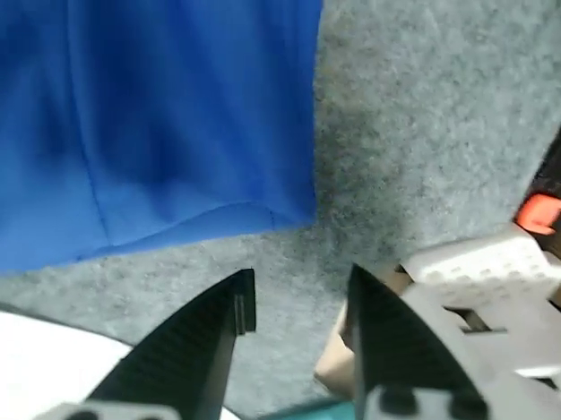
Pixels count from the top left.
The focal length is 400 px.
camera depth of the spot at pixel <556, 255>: 0.205 meters.
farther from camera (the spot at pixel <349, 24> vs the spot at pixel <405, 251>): The spot at pixel <405, 251>.
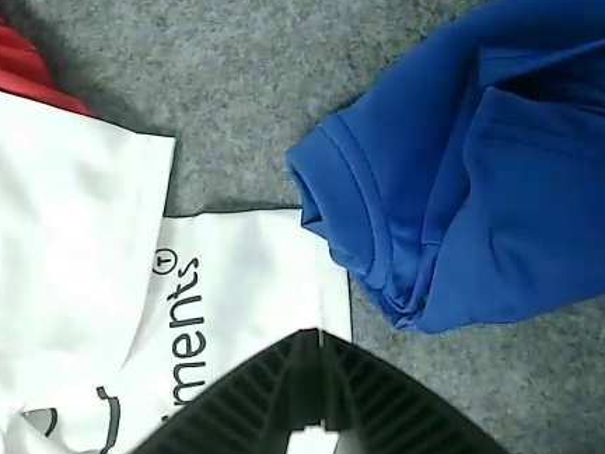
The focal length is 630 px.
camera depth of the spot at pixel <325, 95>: 0.265 meters.
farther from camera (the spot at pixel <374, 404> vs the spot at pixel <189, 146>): The spot at pixel <189, 146>.
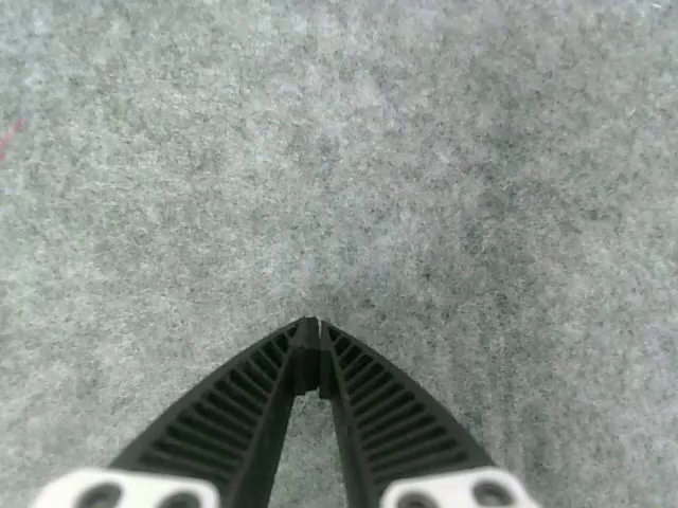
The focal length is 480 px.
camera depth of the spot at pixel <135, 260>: 0.142 meters.
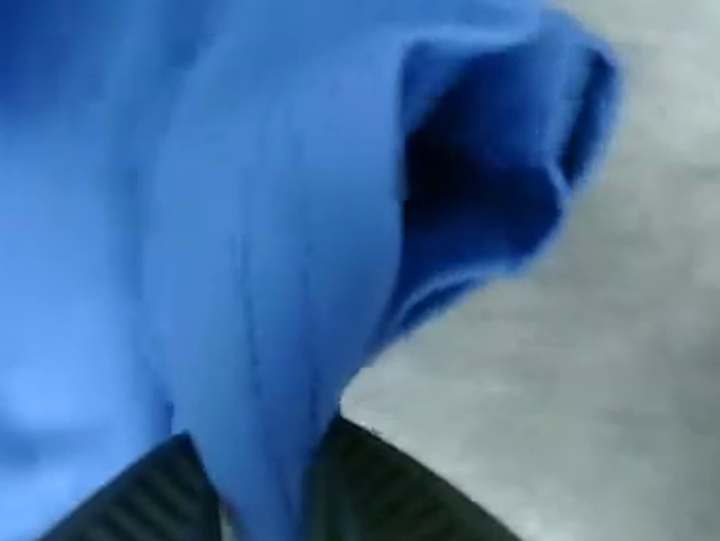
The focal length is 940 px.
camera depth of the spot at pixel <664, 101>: 0.160 meters.
